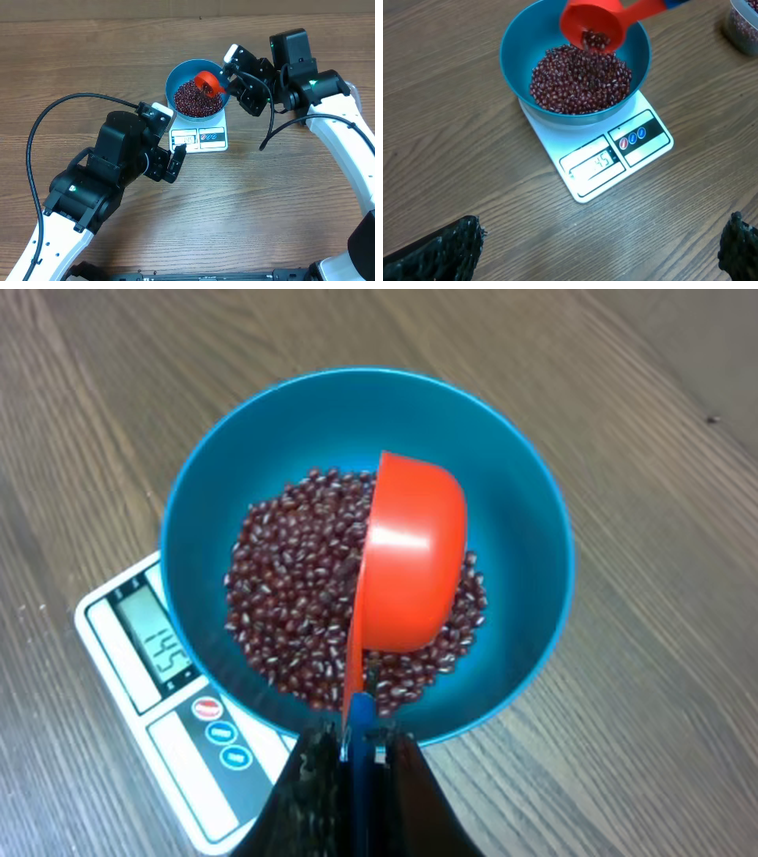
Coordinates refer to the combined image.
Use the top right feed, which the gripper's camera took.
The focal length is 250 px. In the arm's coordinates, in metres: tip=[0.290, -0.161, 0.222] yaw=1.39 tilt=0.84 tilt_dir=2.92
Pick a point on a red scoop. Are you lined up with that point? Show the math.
Red scoop: at (592, 28)
Going straight down, the gripper lands at: (596, 239)
Error right in the picture ~ -0.010 m
Error up in the picture ~ 0.196 m
Picture right, in the arm's axes = (cos(yaw), sin(yaw)) = (cos(1.39), sin(1.39)) = (0.180, 0.984)
Picture up, in the arm's axes = (-sin(yaw), cos(yaw)) = (-0.984, 0.180)
Move = error right * picture right + error up * picture up = -0.010 * (0.180, 0.984) + 0.196 * (-0.984, 0.180) = (-0.195, 0.025) m
Goal = tip + move = (0.290, -0.161) + (-0.195, 0.025) = (0.095, -0.136) m
Length of the move = sqrt((-0.195)**2 + 0.025**2) = 0.197 m
Lined up (within 0.02 m)? 0.197 >= 0.02, so no
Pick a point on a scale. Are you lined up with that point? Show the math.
Scale: at (613, 152)
Going straight down, the gripper lands at: (596, 239)
Error right in the picture ~ 0.018 m
Error up in the picture ~ 0.106 m
Picture right, in the arm's axes = (cos(yaw), sin(yaw)) = (cos(1.39), sin(1.39)) = (0.180, 0.984)
Picture up, in the arm's axes = (-sin(yaw), cos(yaw)) = (-0.984, 0.180)
Move = error right * picture right + error up * picture up = 0.018 * (0.180, 0.984) + 0.106 * (-0.984, 0.180) = (-0.101, 0.037) m
Goal = tip + move = (0.290, -0.161) + (-0.101, 0.037) = (0.189, -0.124) m
Length of the move = sqrt((-0.101)**2 + 0.037**2) = 0.108 m
Lined up (within 0.02 m)? 0.108 >= 0.02, so no
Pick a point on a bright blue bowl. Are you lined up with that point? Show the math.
Bright blue bowl: at (511, 54)
Going straight down, the gripper lands at: (596, 239)
Error right in the picture ~ -0.104 m
Error up in the picture ~ 0.196 m
Picture right, in the arm's axes = (cos(yaw), sin(yaw)) = (cos(1.39), sin(1.39)) = (0.180, 0.984)
Picture up, in the arm's axes = (-sin(yaw), cos(yaw)) = (-0.984, 0.180)
Move = error right * picture right + error up * picture up = -0.104 * (0.180, 0.984) + 0.196 * (-0.984, 0.180) = (-0.212, -0.067) m
Goal = tip + move = (0.290, -0.161) + (-0.212, -0.067) = (0.078, -0.228) m
Length of the move = sqrt((-0.212)**2 + (-0.067)**2) = 0.222 m
Lined up (within 0.02 m)? 0.222 >= 0.02, so no
